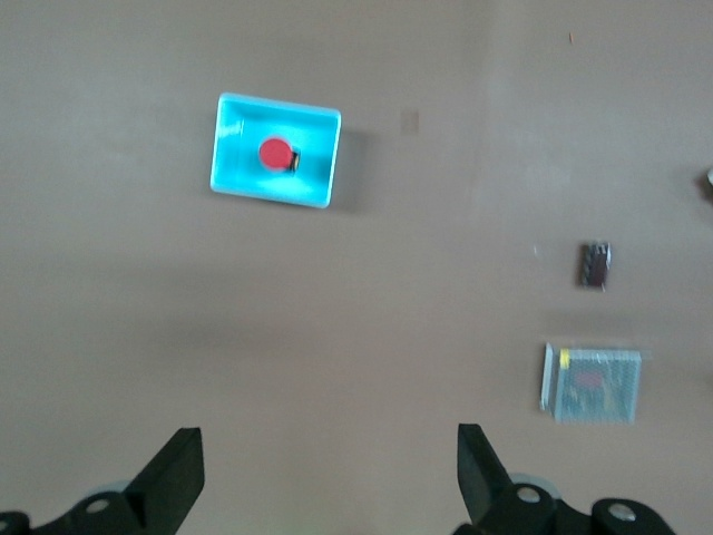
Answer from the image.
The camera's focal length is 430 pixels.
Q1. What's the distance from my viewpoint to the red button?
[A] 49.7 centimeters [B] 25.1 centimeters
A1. [A]

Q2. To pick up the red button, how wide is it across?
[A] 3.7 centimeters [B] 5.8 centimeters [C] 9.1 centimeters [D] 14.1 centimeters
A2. [A]

